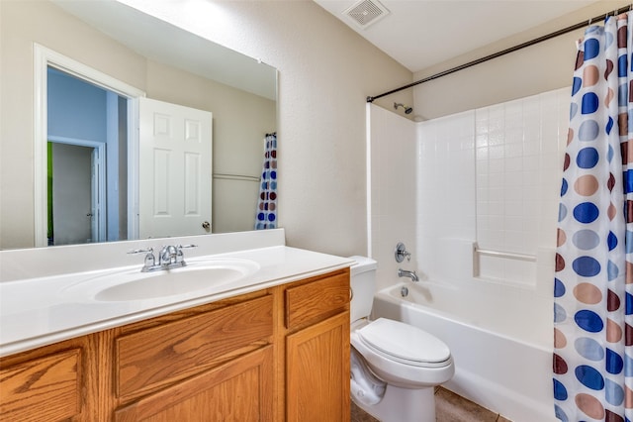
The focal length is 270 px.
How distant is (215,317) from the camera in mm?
688

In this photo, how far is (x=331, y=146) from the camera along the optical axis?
1.70 m

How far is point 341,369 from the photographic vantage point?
1.03 metres

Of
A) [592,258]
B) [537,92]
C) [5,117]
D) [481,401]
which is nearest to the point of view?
[5,117]

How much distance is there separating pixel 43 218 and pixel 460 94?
2.67 m

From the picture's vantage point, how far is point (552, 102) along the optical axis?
179cm

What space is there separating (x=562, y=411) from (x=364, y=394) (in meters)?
0.88

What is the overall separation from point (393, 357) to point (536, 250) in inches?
54.1

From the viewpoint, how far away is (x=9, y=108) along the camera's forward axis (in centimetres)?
80

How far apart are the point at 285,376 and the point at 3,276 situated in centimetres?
87

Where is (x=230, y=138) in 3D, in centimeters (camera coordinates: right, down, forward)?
(-41, -35, 129)

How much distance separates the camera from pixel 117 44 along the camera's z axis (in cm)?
100

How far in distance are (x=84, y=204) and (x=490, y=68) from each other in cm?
265

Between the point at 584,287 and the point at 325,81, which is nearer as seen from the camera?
the point at 584,287

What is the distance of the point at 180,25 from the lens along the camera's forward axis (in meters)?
1.13

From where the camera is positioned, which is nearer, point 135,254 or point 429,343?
point 135,254

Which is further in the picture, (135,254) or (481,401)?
(481,401)

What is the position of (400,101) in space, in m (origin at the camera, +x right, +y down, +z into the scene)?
(0.71, -0.93, 2.32)

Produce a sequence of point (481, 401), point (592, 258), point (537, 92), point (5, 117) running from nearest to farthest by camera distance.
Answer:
point (5, 117) → point (592, 258) → point (481, 401) → point (537, 92)

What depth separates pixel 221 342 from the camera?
699 mm

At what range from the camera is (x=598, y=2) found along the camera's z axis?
1.64 meters

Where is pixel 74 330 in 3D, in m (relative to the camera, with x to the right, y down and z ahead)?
(-0.45, 0.22, 0.50)

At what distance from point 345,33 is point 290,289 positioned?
68.6 inches
